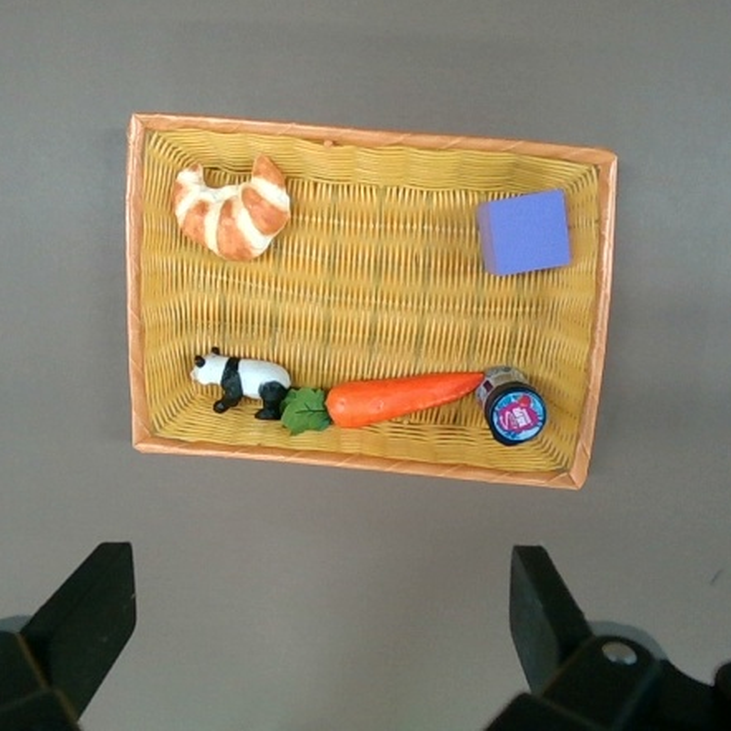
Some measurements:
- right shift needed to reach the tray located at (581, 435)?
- yep
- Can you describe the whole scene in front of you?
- A rectangular yellow wicker basket with an orange-brown rim sits on a plain grey surface. Inside it are a toy croissant, a purple block, a panda figurine, a carrot with a green leafy top and a small jar with a dark lid. Two black gripper fingers show at the bottom of the view.
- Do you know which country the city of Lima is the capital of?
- Peru
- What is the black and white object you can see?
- It is a toy panda.
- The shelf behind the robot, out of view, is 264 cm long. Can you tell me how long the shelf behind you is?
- 264 cm
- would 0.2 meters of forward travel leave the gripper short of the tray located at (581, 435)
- yep
